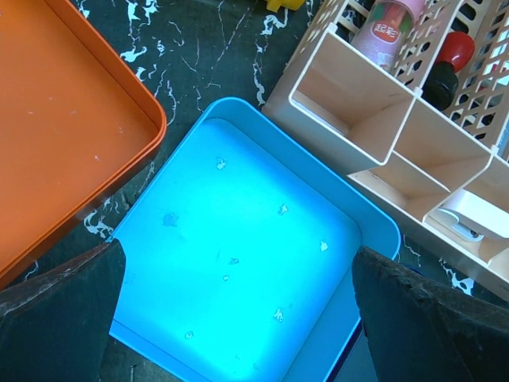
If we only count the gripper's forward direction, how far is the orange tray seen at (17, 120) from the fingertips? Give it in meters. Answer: 0.149 m forward.
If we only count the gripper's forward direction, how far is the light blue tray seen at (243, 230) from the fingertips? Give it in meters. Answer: 0.110 m forward.
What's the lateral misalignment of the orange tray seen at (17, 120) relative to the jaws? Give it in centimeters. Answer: Probably 16.5 cm left.
